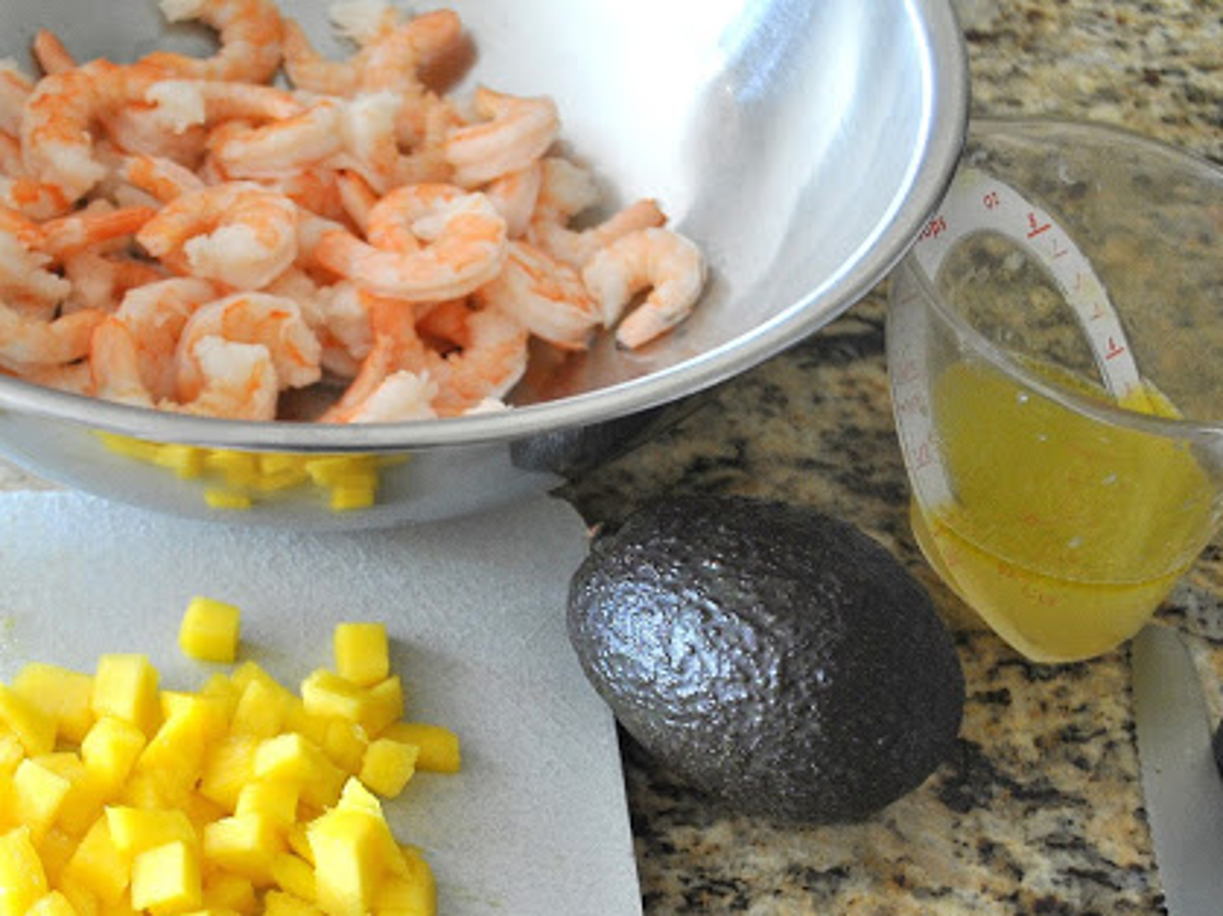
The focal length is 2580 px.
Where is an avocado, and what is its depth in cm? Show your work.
Pixel: (769, 654)
Opposite edges: (582, 564), (950, 748)
Span in pixels = √((950 - 582)² + (748 - 564)²) = 411 px
Physical span ≈ 10.4 cm
Depth = focal length · physical span / span in pixels = 2580 · 10.4 / 411 = 65.3 cm
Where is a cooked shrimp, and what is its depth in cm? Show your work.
Pixel: (421, 246)
Opposite edges: (316, 261), (506, 234)
Span in pixels = √((506 - 316)² + (261 - 234)²) = 192 px
Physical span ≈ 5.5 cm
Depth = focal length · physical span / span in pixels = 2580 · 5.5 / 192 = 73.9 cm
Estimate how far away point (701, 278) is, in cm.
77.0
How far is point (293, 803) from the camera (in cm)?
65.8
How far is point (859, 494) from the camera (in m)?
0.774
